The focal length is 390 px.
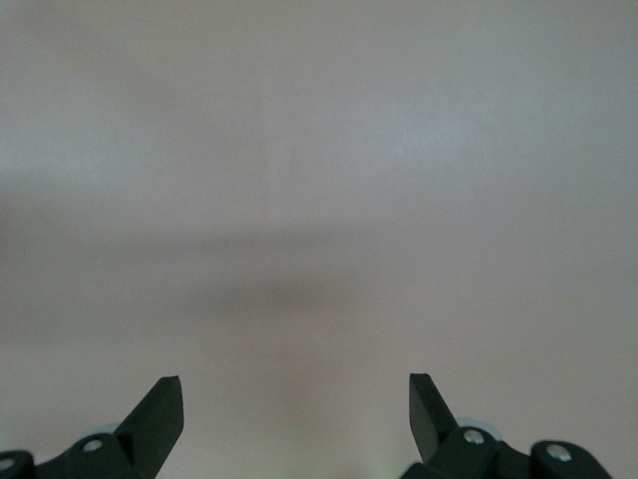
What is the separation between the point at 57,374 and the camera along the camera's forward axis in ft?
2.270

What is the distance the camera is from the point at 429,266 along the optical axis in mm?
592

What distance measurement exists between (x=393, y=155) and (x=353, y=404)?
410mm

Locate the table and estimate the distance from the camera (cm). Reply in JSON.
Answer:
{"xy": [296, 400], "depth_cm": 65.2}

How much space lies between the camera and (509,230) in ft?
1.870

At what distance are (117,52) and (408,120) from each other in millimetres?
453

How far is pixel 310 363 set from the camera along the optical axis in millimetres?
638

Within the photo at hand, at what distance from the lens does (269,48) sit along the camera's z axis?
561 millimetres

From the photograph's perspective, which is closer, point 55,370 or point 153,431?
point 153,431

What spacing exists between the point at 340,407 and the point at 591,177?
20.58 inches

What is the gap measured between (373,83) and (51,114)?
0.510 meters

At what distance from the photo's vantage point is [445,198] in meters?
0.572

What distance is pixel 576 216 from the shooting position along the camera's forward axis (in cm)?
55.7

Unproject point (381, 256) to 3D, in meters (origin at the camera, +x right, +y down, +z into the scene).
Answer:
(0.092, 0.024, 0.596)

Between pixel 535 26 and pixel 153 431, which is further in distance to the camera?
pixel 535 26

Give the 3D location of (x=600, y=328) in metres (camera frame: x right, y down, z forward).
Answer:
(0.424, 0.133, 0.581)

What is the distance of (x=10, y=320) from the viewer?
685 mm

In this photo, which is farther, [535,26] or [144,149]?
[144,149]
